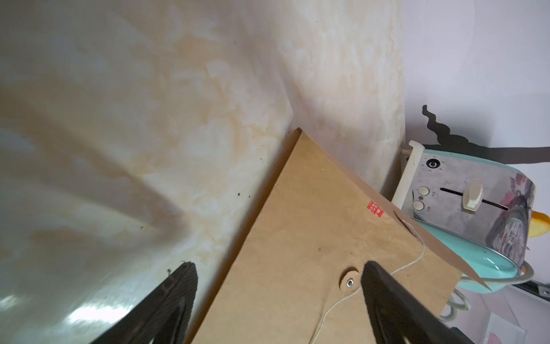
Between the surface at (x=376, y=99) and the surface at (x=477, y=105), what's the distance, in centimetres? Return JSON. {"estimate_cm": 23.0}
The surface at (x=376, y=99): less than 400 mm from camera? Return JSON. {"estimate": true}
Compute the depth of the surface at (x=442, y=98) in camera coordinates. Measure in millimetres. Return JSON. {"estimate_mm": 337}
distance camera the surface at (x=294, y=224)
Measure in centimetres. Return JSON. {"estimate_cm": 14.4}
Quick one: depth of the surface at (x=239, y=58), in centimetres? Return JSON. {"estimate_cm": 9.8}
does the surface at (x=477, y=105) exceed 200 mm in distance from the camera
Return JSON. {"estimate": true}
